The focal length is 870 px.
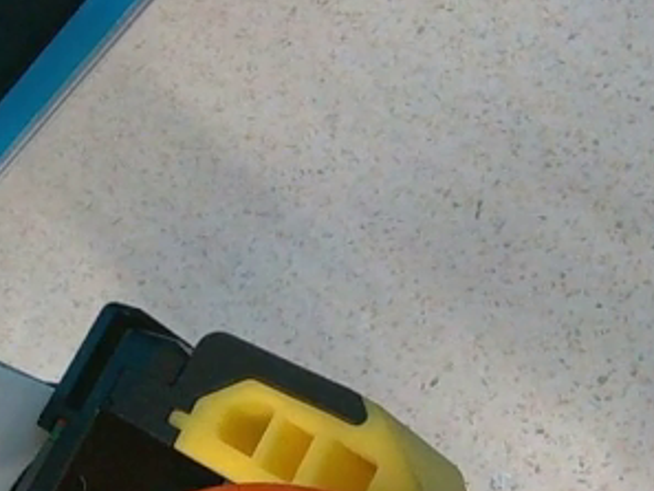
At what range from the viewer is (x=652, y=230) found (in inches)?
17.82

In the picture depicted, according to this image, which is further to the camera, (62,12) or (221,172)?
(62,12)

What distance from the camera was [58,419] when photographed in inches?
7.43

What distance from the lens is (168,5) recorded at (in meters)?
0.684

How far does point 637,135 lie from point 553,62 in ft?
0.232

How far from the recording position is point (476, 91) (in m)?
0.532

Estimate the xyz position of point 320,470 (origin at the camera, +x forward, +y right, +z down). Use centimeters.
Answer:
(15.9, -0.1, 4.2)

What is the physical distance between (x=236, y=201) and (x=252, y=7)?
0.158m

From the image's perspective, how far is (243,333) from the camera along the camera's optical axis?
52.6cm

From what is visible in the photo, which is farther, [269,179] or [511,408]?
[269,179]

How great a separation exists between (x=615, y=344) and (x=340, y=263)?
6.48 inches

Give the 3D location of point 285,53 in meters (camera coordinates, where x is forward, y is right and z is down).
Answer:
(0.611, -0.030, -0.130)

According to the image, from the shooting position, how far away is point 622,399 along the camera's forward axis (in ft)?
1.381

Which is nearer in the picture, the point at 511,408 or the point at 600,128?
the point at 511,408

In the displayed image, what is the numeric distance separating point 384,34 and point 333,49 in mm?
36

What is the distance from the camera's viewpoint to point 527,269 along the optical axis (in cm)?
47.1

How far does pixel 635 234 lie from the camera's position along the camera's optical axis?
45.5 cm

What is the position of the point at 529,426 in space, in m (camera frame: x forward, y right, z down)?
(0.433, 0.102, 0.091)

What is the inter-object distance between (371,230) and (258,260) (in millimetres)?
75

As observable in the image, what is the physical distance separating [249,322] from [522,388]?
6.78 inches

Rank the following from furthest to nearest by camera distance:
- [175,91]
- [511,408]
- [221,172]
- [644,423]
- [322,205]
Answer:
[175,91], [221,172], [322,205], [511,408], [644,423]

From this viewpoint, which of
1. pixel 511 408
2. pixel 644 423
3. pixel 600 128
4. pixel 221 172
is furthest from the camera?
pixel 221 172

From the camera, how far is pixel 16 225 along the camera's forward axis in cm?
65.3
